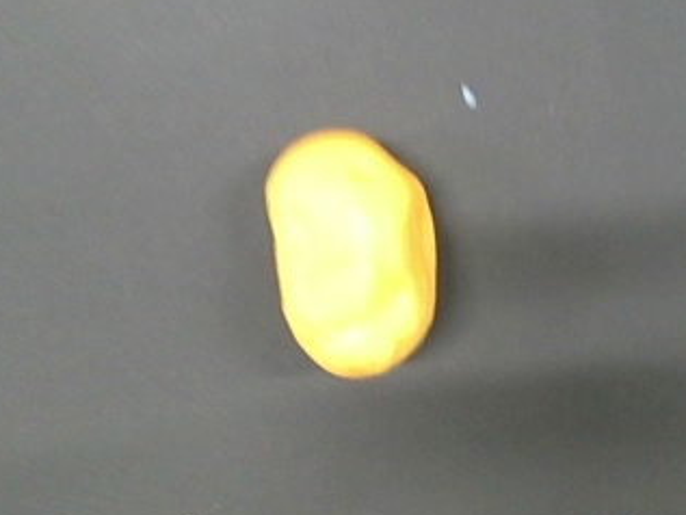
[INFO] estimated depth of the point at column 29, row 9: 34.6 cm
[INFO] camera range to the point at column 368, row 325: 31.1 cm
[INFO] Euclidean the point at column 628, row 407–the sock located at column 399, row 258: Sock not visible
[INFO] the potato located at column 349, row 256 camera range: 30.6 cm
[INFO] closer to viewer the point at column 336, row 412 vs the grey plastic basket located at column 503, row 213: Grey plastic basket not found
